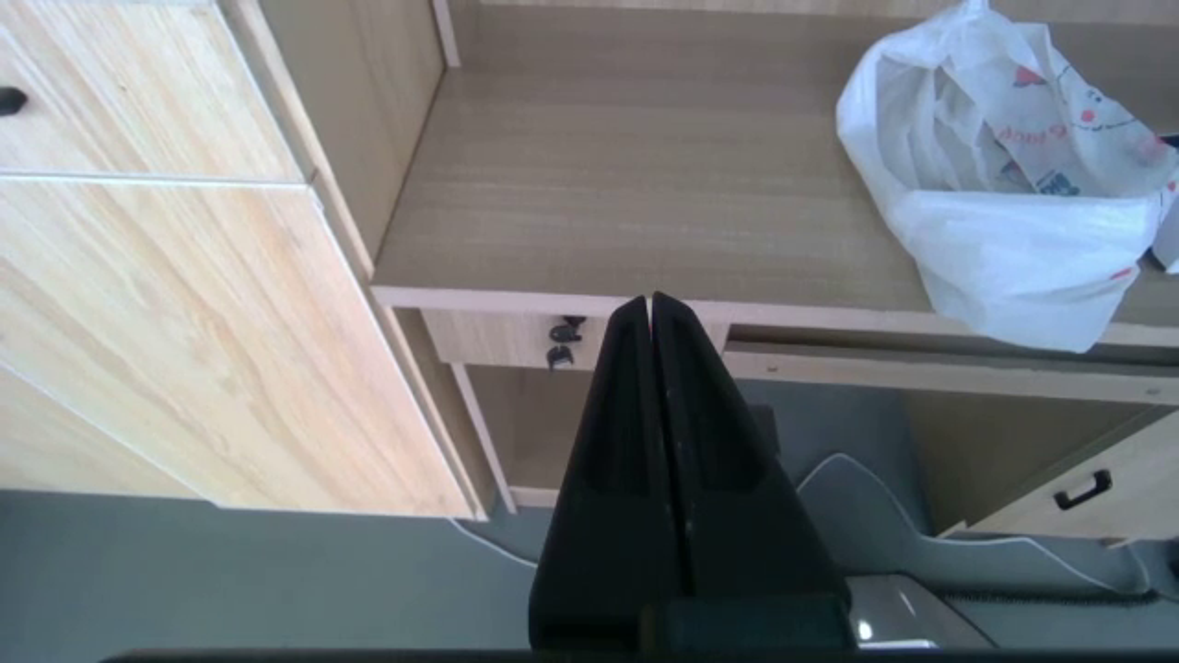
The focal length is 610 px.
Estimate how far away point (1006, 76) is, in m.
0.508
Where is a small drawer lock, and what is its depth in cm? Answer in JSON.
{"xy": [564, 332], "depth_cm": 47.9}
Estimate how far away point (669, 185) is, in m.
0.506
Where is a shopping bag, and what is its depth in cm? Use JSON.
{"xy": [1006, 166], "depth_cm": 50.6}
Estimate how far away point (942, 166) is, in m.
0.502
